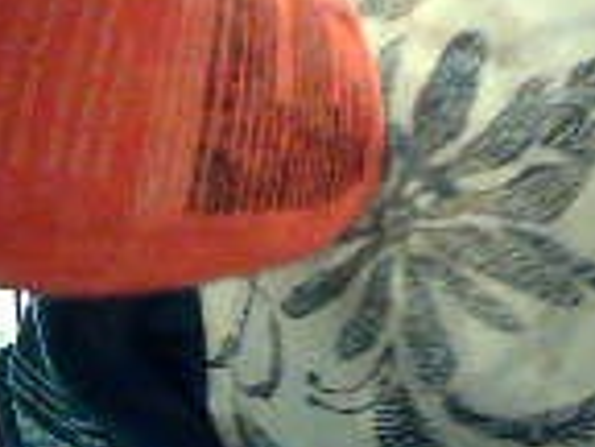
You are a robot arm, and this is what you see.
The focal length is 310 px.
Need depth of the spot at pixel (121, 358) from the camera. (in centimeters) approx. 12.9 cm
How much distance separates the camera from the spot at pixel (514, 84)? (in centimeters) approx. 6.2 cm
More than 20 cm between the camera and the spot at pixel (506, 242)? no
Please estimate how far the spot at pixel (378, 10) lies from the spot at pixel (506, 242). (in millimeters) approx. 79 mm
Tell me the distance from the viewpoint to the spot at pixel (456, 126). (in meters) approx. 0.074 m
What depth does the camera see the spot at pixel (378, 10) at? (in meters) approx. 0.082 m
